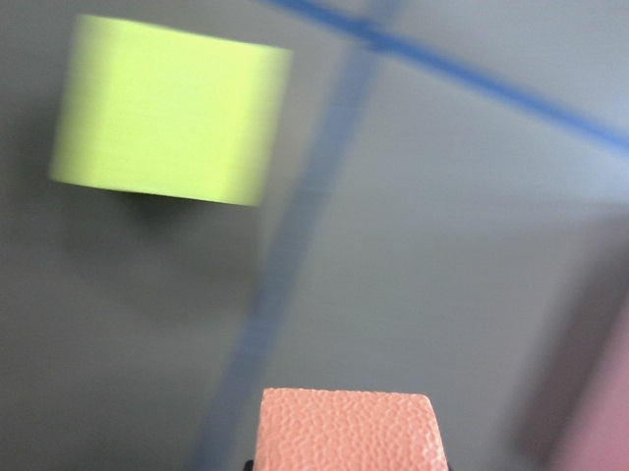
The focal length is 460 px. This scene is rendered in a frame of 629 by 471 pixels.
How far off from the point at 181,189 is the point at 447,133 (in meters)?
0.157

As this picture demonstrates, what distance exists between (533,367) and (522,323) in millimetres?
35

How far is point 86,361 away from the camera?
235 mm

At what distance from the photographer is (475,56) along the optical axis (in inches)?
10.08

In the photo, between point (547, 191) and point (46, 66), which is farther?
point (547, 191)

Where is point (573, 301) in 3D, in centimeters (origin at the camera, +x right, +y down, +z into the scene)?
(17.4, 4.3, 30.8)

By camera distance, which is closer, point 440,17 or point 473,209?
point 440,17

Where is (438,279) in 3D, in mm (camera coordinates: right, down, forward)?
(75, 25, 279)

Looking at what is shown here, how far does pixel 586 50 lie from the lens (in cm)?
27.3

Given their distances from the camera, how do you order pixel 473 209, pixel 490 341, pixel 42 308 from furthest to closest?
pixel 490 341 > pixel 473 209 > pixel 42 308

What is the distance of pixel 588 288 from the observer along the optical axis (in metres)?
0.309

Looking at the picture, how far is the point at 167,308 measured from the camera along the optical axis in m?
0.239

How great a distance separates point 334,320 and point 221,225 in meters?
0.086

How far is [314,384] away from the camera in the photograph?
27.2 centimetres

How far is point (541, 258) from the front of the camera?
11.62 inches

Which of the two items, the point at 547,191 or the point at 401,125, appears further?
the point at 547,191

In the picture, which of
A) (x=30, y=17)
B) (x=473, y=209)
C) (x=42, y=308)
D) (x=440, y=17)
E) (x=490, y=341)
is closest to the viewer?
(x=30, y=17)

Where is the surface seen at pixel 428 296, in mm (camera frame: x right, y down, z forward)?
(69, 36, 279)

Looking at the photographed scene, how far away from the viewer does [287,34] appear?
0.230 meters

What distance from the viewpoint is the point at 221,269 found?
243 mm

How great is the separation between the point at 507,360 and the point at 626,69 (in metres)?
0.200

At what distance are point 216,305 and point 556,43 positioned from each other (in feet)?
0.810

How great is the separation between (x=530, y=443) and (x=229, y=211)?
27.0cm
